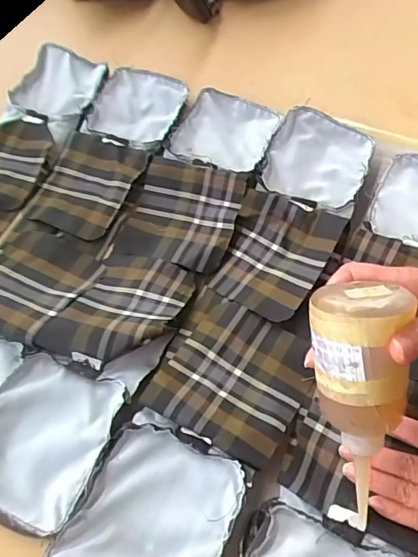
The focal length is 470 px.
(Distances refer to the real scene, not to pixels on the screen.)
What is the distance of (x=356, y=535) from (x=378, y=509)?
2.7 centimetres

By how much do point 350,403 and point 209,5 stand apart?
0.654 metres

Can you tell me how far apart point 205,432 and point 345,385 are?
0.449 feet

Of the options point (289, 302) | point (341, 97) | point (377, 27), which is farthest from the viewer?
point (377, 27)

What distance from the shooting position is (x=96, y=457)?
382mm

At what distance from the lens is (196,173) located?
52.2 cm

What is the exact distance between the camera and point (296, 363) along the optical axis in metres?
0.431

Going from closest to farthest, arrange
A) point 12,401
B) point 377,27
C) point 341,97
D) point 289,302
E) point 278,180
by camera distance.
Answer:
point 12,401, point 289,302, point 278,180, point 341,97, point 377,27

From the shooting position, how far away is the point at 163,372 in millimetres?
408

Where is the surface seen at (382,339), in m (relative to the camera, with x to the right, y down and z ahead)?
(0.104, 0.036, 0.279)

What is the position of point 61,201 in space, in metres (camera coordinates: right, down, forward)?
(-0.168, -0.088, 0.535)

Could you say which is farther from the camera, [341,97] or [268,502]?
[341,97]

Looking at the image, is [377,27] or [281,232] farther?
[377,27]

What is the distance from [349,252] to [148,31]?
0.475 meters

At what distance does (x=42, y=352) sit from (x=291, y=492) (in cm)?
24.7

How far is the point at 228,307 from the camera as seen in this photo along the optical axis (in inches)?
18.06

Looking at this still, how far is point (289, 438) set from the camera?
0.396m

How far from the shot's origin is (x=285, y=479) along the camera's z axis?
36.5cm

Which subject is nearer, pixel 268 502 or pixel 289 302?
pixel 268 502

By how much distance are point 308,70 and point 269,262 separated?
0.338 metres

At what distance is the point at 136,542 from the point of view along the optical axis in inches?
14.23

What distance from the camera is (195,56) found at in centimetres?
71.7

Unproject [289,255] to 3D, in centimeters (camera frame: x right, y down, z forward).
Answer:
(8.5, -2.4, 48.8)
